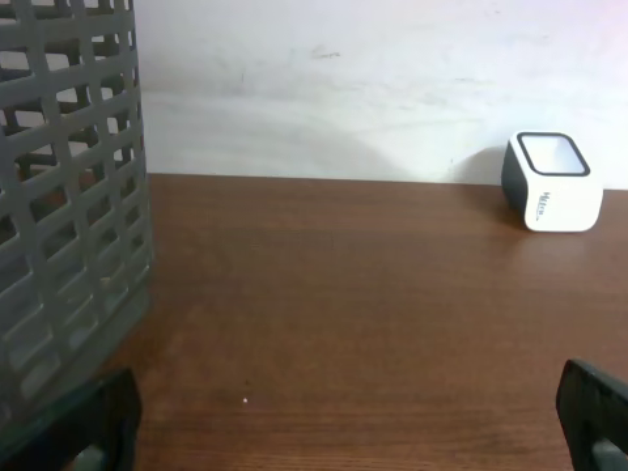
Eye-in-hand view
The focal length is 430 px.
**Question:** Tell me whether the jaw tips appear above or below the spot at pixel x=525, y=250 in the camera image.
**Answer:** Below

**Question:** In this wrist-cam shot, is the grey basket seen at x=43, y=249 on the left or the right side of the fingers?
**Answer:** Left

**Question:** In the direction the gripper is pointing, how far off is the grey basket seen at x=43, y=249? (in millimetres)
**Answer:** 129 millimeters

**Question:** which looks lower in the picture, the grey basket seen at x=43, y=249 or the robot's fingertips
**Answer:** The robot's fingertips

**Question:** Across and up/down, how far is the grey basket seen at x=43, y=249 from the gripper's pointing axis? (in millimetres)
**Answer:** Left by 165 millimeters; down by 33 millimeters

